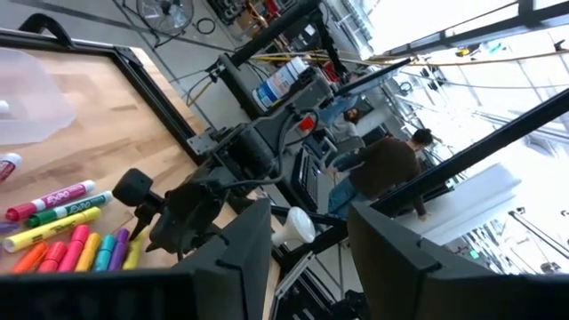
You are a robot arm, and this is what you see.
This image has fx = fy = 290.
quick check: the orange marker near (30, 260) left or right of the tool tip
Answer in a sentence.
In this image, the orange marker near (30, 260) sits on the gripper's left.
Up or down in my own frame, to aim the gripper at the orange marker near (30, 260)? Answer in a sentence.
To aim directly at the orange marker near (30, 260), the end effector must shift, in its own frame, down.
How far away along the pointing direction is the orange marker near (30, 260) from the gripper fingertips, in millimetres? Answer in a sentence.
The approach-axis offset between the TCP and the orange marker near (30, 260) is 178 mm.
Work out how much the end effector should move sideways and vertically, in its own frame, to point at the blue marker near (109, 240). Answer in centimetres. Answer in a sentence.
In the tool frame, pointing the fingers straight at the blue marker near (109, 240) calls for a shift of 28 cm left and 20 cm down.
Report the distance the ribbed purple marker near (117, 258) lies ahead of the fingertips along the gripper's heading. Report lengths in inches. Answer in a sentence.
For the fingertips to be even with the ribbed purple marker near (117, 258), the arm must advance 10 in.
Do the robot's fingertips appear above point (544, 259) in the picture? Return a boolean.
True.
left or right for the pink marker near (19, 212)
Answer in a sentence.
The lateral correction needed for the pink marker near (19, 212) is to the left.
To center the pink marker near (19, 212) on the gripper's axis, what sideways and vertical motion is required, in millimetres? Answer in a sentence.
Aligning the claw with the pink marker near (19, 212) in the tool frame takes 340 mm left and 122 mm down.
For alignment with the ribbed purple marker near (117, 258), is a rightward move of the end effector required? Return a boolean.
false
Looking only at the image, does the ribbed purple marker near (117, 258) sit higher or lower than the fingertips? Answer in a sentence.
The ribbed purple marker near (117, 258) is lower in the image.
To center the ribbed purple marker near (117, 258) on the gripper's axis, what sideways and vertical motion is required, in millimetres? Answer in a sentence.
Aligning the claw with the ribbed purple marker near (117, 258) in the gripper's frame takes 260 mm left and 221 mm down.
